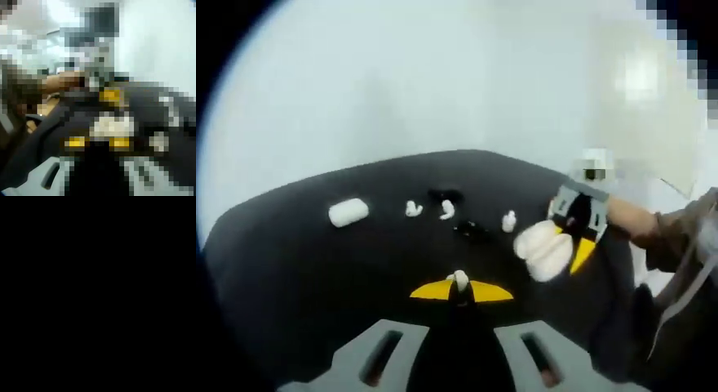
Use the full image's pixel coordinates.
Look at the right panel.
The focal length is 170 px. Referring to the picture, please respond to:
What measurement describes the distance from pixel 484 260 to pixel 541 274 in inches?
2.43

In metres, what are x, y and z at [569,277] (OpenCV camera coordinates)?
(0.117, 0.085, 0.151)

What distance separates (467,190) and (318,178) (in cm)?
39.7

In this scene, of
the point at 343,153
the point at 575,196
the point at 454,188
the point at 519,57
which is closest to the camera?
the point at 575,196

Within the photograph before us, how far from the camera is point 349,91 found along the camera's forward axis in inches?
13.50

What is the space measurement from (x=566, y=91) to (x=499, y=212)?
0.616m

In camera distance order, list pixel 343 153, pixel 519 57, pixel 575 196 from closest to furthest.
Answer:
pixel 575 196 < pixel 343 153 < pixel 519 57

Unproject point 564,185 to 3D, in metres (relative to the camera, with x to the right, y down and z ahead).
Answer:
(0.160, -0.025, 0.239)

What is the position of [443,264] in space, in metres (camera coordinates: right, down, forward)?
(-0.020, 0.063, 0.164)

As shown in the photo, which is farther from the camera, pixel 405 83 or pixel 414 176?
pixel 405 83

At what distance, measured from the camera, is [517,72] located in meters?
0.586

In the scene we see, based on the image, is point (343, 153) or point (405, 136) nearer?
point (343, 153)

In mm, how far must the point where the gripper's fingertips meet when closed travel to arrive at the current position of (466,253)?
59

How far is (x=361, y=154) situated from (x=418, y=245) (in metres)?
0.435

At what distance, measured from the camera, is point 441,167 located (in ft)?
1.570

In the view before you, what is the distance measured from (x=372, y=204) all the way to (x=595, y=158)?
0.343m

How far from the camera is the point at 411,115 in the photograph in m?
0.526

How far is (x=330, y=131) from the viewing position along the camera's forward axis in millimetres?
357

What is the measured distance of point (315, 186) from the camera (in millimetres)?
295

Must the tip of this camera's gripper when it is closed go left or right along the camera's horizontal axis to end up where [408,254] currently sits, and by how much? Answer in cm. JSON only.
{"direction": "left", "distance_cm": 5.5}

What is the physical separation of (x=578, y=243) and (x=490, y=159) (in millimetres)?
492

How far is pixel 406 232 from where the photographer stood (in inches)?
8.02

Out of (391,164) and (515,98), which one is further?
(515,98)

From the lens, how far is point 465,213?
10.21 inches

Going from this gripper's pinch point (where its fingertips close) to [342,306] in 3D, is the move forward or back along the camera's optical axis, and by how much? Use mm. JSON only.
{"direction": "back", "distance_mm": 27}

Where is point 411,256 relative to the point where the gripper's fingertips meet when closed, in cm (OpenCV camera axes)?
(-5.1, 0.7, 4.3)

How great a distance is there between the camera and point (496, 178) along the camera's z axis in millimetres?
431
